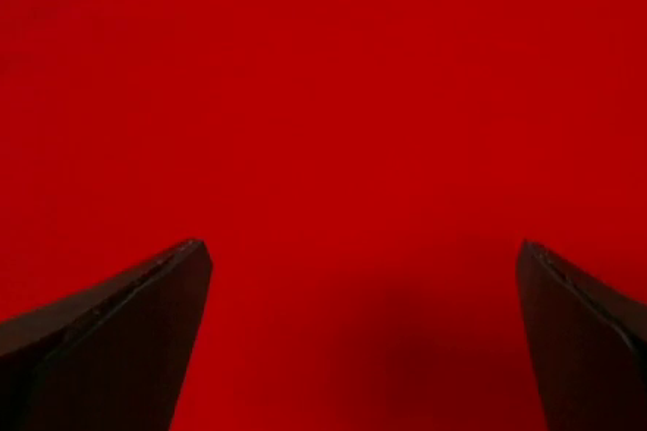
1. From the camera, how far is the red cloth located at column 388, row 87 in millimetres?
263
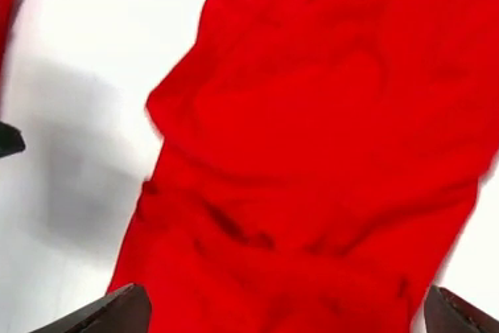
2. From the camera, how far is the red cloth located at column 338, row 107 in millimetres?
306
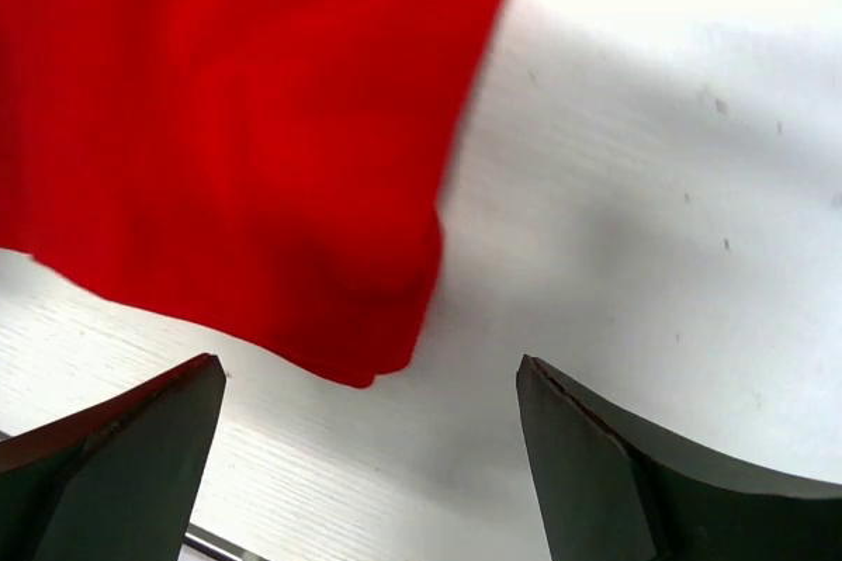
3. From the camera, how far is the red cloth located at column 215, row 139 in millimetres?
163
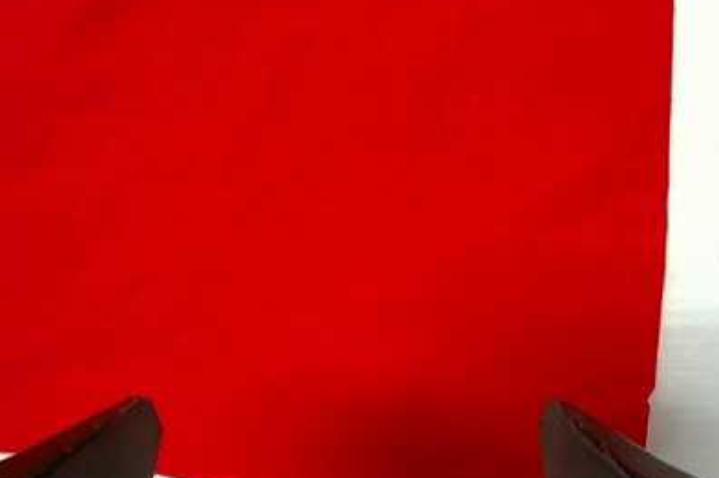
4. From the camera, how far is the red cloth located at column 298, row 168 in millimetres?
239
